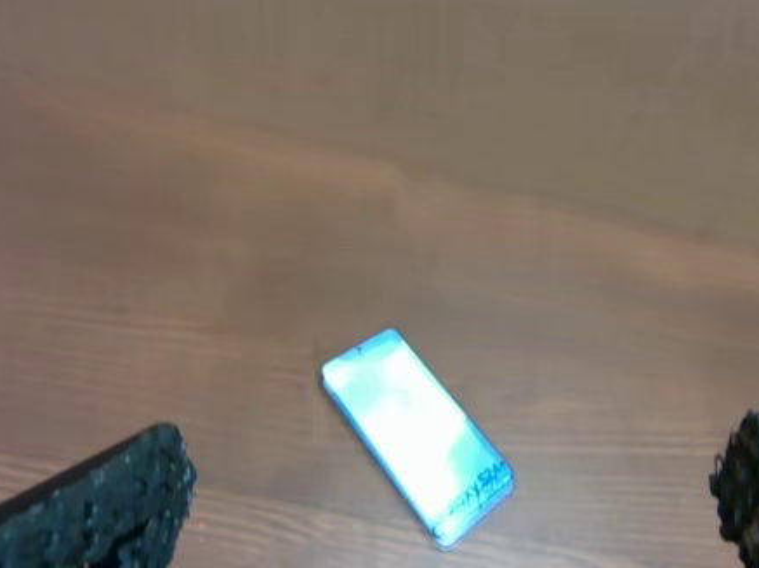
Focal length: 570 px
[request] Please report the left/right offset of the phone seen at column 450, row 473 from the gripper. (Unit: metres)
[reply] Approximately 0.011 m left.
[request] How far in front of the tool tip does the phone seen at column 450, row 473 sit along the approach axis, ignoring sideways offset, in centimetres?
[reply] Approx. 22.7 cm.
